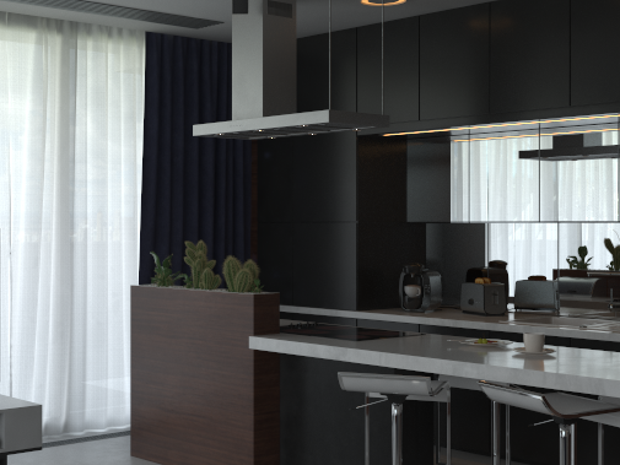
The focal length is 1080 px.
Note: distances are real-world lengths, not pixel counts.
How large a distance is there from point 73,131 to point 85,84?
33 centimetres

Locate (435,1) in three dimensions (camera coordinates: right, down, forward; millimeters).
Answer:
(693, -1291, 6172)

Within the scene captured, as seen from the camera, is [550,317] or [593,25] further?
[550,317]

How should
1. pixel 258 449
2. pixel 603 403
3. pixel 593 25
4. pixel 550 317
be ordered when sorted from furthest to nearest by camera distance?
pixel 550 317 > pixel 593 25 > pixel 258 449 > pixel 603 403

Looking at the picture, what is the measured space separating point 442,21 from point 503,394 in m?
2.93

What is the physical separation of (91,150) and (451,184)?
228 centimetres

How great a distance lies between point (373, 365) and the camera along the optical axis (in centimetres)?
473

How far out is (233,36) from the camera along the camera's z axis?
5905 millimetres

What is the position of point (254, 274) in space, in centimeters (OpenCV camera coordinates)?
(-28, 21, 549)

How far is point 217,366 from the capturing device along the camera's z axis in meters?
5.51

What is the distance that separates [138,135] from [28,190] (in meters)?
0.89

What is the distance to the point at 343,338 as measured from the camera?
5.23 m

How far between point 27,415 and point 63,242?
2.04m

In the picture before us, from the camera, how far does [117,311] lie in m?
6.85

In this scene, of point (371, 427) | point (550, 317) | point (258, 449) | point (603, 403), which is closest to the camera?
point (603, 403)

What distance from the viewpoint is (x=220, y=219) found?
7.37m

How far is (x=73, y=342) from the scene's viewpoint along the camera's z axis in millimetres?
6644

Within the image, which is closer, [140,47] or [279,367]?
[279,367]

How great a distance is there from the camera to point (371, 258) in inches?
275

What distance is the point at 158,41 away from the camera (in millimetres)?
6986

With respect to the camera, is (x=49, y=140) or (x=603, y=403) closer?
(x=603, y=403)

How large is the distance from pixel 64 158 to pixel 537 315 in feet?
9.87

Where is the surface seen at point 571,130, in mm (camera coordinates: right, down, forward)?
(1478, -582, 6383)
